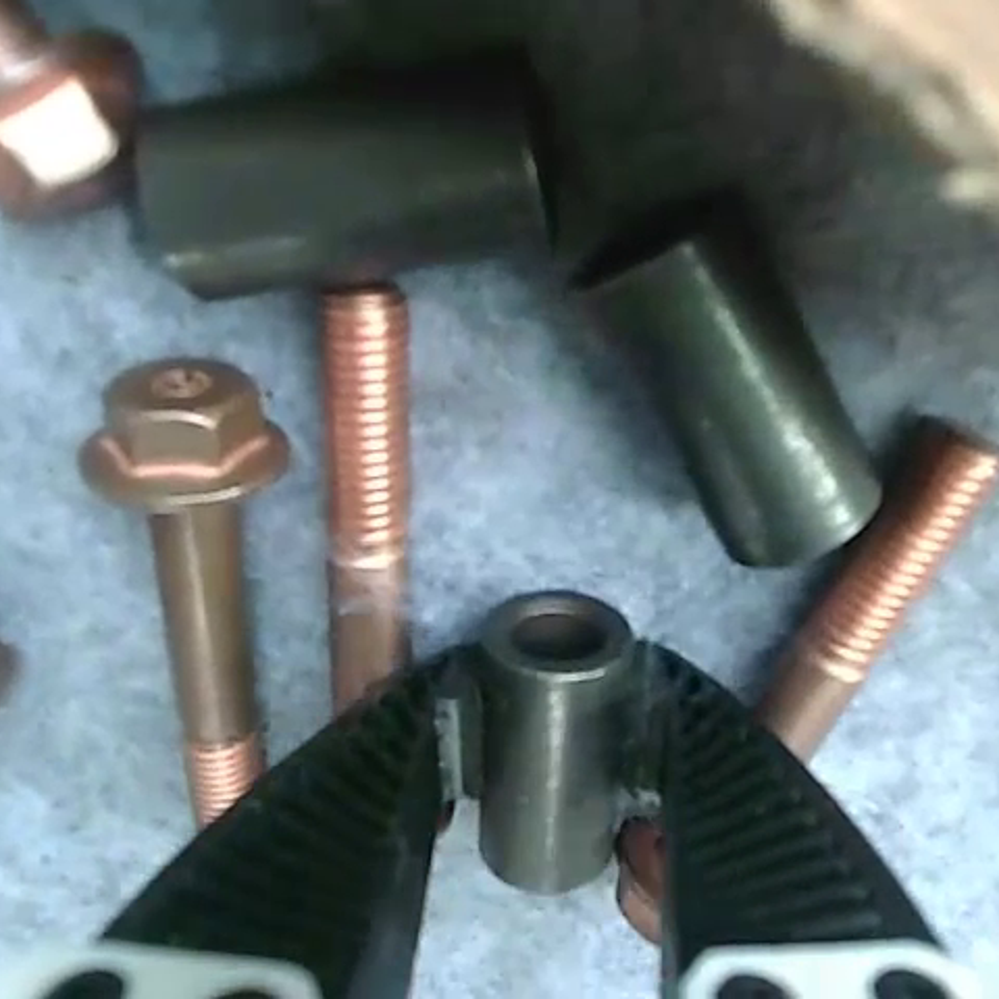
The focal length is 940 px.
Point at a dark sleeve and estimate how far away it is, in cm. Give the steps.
Position in the image: (548, 781)
Edges: (549, 592), (549, 893)
Apparent span = 893 - 592 = 301 px
Physical span: about 3.7 cm
Depth = focal length * physical span / apparent span = 940 * 3.7 / 301 = 11.6 cm
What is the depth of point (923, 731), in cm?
12.1
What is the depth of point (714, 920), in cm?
8.1
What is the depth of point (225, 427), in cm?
9.2
